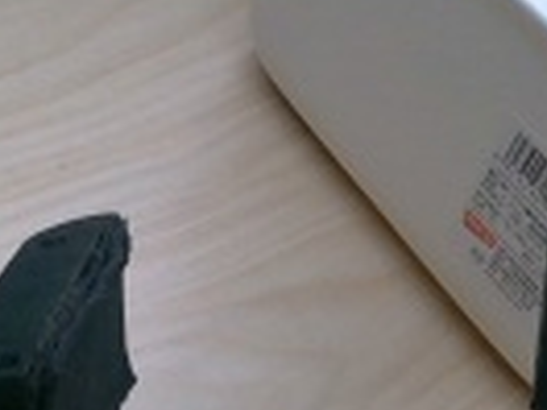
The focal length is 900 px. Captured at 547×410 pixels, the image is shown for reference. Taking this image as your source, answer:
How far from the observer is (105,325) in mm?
92

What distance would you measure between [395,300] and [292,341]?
1.20 inches

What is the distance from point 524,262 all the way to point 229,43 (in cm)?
12.6

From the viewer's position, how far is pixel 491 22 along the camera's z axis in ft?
0.553

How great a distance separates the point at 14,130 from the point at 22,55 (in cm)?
2.9

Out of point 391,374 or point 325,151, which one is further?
point 325,151

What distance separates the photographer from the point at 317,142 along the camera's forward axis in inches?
9.97

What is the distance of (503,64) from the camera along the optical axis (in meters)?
0.170

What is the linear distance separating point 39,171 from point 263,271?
0.205 feet

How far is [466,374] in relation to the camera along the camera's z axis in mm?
212

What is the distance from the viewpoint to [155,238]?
22.1 cm

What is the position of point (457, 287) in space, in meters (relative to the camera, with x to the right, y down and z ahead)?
(0.042, 0.019, 0.207)

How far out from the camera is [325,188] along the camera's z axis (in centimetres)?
24.2

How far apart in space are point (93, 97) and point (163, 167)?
0.031m

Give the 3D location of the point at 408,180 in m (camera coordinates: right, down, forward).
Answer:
(0.031, -0.006, 0.209)

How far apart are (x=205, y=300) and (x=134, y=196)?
0.116ft

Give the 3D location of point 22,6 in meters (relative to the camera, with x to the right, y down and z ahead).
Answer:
(-0.074, -0.059, 0.267)

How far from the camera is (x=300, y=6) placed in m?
0.223

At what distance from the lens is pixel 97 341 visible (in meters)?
0.088
